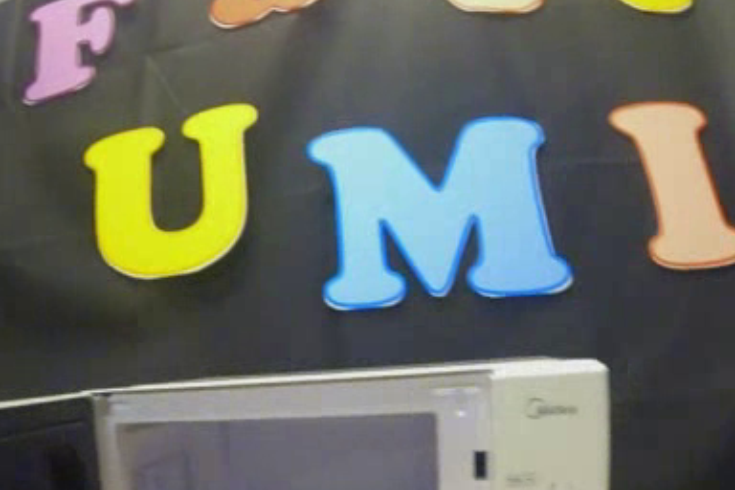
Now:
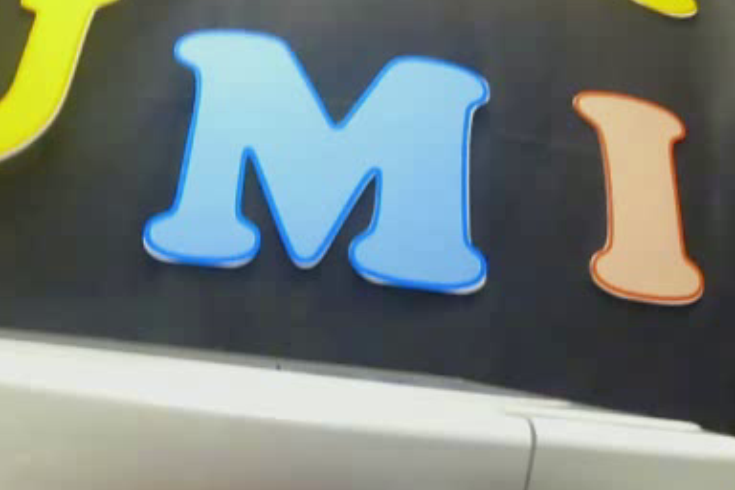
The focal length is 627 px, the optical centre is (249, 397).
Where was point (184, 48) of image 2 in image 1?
[315, 151]
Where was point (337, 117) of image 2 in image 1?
[438, 182]
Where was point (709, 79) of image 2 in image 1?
[715, 61]
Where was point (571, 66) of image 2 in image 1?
[599, 84]
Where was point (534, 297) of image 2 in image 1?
[611, 283]
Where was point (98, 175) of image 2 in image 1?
[279, 256]
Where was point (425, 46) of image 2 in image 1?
[487, 106]
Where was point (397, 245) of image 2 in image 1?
[502, 267]
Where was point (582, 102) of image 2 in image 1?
[616, 117]
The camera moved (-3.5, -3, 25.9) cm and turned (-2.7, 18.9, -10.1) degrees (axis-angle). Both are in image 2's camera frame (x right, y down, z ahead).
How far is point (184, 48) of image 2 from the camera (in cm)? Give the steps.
In image 1: (315, 151)
Lens distortion: too large to triangulate
Depth ≈ 56.8 cm
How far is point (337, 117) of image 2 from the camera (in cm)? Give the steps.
In image 1: (438, 182)
Lens distortion: too large to triangulate
Depth ≈ 56.4 cm
